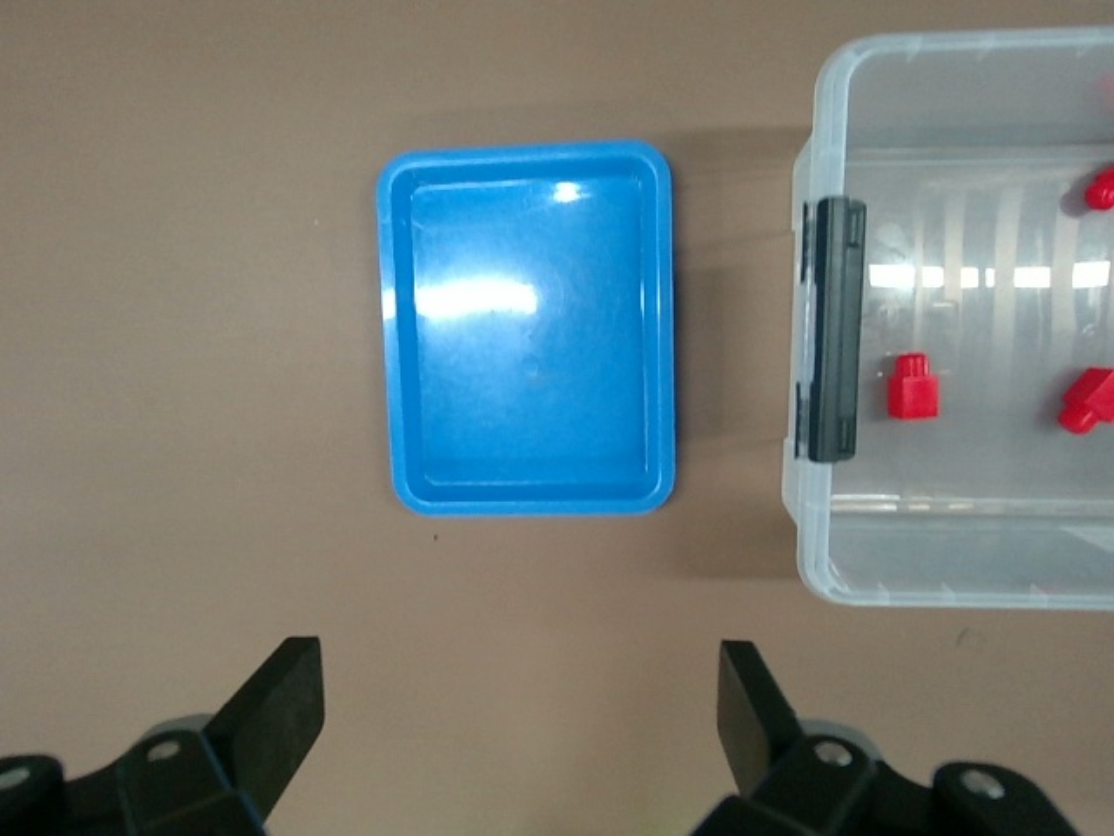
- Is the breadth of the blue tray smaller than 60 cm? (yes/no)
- Yes
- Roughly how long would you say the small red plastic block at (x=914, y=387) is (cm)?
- 5.7 cm
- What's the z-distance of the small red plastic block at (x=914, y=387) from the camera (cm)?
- 58.1 cm
